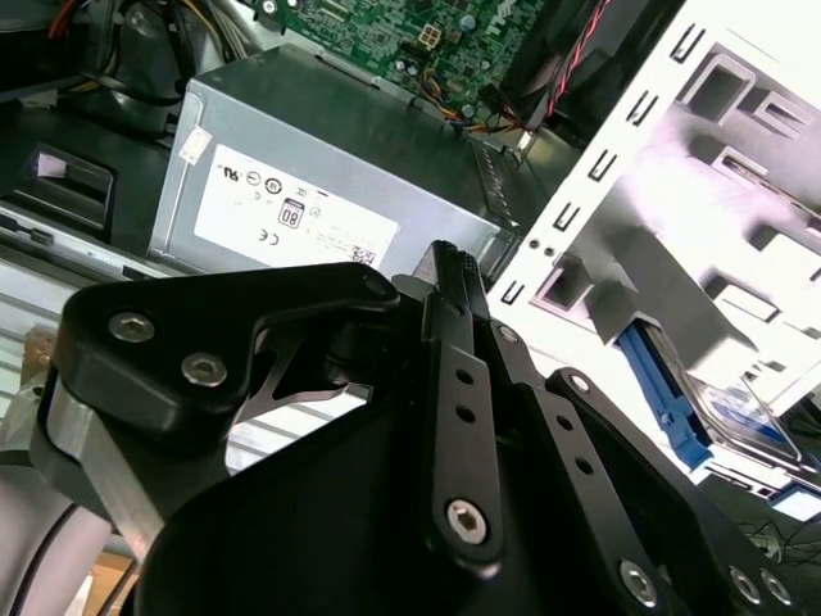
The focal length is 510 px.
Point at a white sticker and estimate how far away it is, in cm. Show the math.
Pixel: (261, 212)
Edges: (205, 188), (378, 264)
Apparent size = √((378 - 205)² + (264 - 188)²) = 189 px
Actual size ≈ 7.6 cm
Distance from the camera = focal length · actual size / apparent size = 510 · 7.6 / 189 = 20.5 cm
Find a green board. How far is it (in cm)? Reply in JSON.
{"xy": [372, 32], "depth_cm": 29.6}
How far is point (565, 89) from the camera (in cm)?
18.2
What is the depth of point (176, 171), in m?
0.200
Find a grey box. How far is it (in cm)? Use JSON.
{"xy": [280, 108], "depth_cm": 20.0}
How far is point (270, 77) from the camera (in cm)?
23.0
